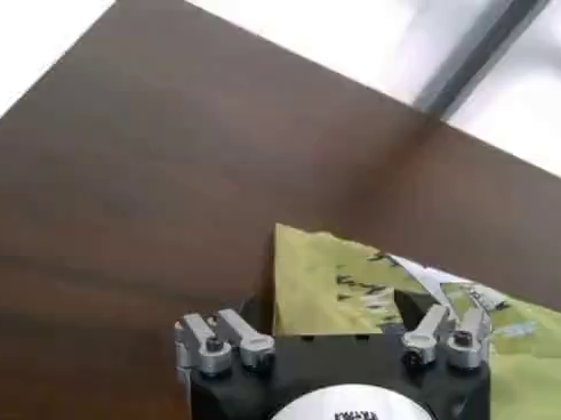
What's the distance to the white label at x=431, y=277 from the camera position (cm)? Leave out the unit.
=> 34.2
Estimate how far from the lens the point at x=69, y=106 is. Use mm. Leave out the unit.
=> 324
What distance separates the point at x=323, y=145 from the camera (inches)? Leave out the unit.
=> 16.5
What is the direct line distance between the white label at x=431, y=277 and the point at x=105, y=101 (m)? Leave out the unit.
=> 0.334
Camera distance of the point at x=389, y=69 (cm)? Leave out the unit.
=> 69.5
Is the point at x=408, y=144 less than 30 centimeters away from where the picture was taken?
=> No.
